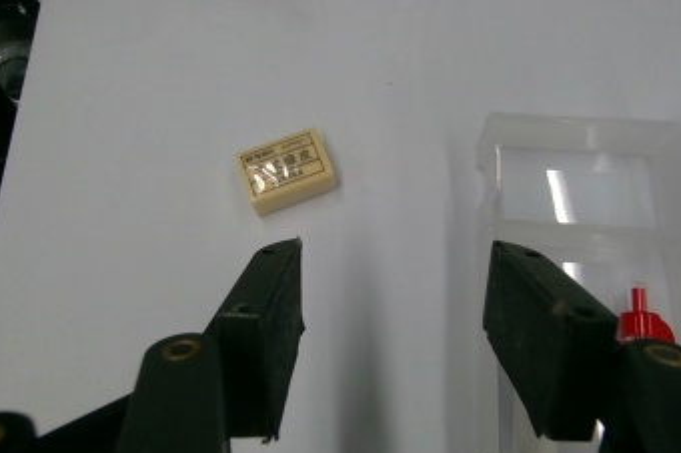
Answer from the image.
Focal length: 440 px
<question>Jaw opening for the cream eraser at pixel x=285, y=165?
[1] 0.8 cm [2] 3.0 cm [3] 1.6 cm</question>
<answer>2</answer>
